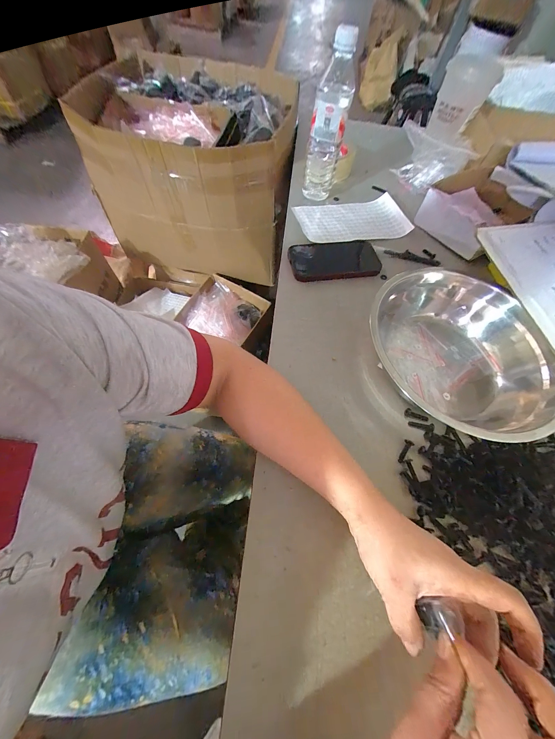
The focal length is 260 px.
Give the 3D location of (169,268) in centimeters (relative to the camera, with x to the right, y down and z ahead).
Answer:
(-39.8, -37.1, 93.8)

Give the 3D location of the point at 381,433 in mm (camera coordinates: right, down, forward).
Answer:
(136, 83, 334)

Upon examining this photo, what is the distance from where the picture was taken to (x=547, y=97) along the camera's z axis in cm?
82.5

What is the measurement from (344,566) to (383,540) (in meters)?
0.089

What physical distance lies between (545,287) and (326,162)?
0.429 metres

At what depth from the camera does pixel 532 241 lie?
1.209 ft

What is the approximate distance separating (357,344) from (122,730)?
1264 millimetres

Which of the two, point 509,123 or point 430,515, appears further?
point 509,123

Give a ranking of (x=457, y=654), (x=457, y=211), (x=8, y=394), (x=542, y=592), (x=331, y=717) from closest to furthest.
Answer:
1. (x=8, y=394)
2. (x=457, y=654)
3. (x=331, y=717)
4. (x=542, y=592)
5. (x=457, y=211)

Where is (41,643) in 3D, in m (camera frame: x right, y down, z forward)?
(-0.195, 0.227, 0.211)

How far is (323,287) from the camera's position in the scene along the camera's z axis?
444 mm

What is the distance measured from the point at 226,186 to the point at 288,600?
0.755 metres

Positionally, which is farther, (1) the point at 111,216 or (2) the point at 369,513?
(1) the point at 111,216

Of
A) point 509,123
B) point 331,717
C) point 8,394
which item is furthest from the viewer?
point 509,123

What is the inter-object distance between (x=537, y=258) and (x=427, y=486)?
348 mm

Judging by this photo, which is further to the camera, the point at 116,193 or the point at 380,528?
the point at 116,193

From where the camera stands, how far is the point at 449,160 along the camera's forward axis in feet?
1.844

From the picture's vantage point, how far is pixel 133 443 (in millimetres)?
468

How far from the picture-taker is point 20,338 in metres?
0.151

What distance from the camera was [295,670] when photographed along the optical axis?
0.760 feet

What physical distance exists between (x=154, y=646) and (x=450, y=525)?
1.446 feet

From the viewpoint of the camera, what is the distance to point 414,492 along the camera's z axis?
302 millimetres

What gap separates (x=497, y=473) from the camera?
0.999ft
